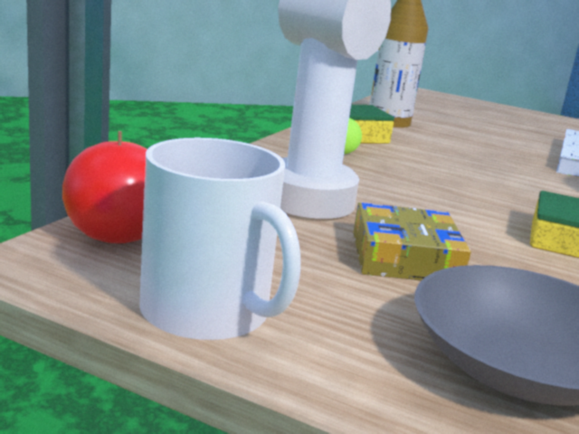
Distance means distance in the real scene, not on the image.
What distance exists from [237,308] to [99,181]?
146mm

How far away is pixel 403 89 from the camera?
0.968m

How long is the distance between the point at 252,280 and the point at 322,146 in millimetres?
221

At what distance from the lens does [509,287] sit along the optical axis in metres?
0.484

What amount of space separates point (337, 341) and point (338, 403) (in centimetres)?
6.4

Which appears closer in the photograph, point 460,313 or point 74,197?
point 460,313

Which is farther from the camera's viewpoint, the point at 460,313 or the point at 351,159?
the point at 351,159

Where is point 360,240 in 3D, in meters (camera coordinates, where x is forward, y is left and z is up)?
(0.556, -0.056, -0.019)

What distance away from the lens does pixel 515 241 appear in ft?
2.069

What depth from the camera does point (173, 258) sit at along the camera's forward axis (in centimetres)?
40.6

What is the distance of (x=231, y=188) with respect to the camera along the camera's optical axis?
389 mm

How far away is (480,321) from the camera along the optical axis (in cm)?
46.9

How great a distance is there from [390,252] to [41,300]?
0.246m

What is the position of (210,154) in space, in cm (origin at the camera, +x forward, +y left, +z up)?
(46.2, 5.2, 4.1)

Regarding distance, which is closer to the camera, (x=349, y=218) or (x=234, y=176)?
(x=234, y=176)

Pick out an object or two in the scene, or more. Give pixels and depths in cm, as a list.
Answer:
- bowl (507,328): 46.9 cm
- mug (213,238): 39.8 cm
- box (406,241): 52.5 cm

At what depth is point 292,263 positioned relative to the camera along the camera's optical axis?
386 mm

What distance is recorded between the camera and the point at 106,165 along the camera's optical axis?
495mm
